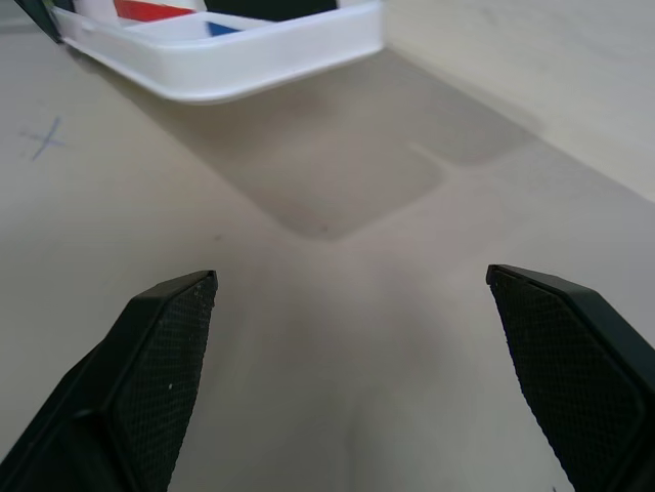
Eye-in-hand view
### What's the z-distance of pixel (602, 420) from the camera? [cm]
About 6.2 cm

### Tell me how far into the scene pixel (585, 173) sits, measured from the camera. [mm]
About 225 mm

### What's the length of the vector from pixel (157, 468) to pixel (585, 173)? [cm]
About 25.0 cm

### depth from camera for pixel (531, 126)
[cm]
About 25.0 cm

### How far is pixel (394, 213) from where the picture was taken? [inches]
About 7.3 in

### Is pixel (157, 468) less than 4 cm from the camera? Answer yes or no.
No

